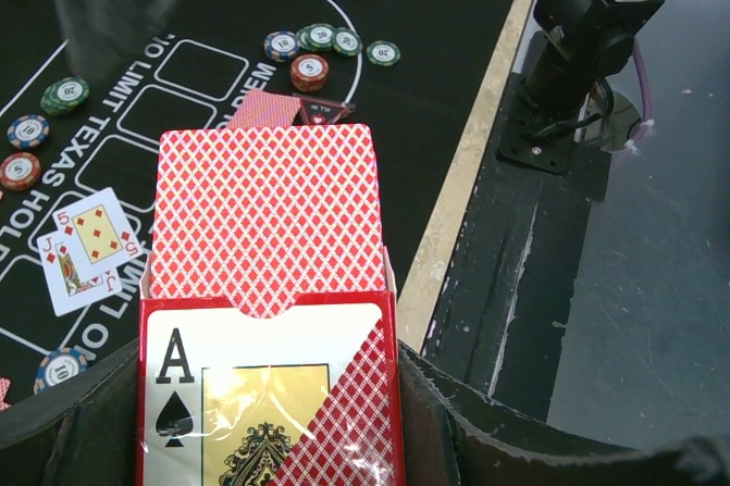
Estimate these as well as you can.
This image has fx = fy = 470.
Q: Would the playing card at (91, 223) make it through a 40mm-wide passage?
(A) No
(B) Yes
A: A
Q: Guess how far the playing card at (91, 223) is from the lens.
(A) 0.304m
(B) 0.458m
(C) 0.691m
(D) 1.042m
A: B
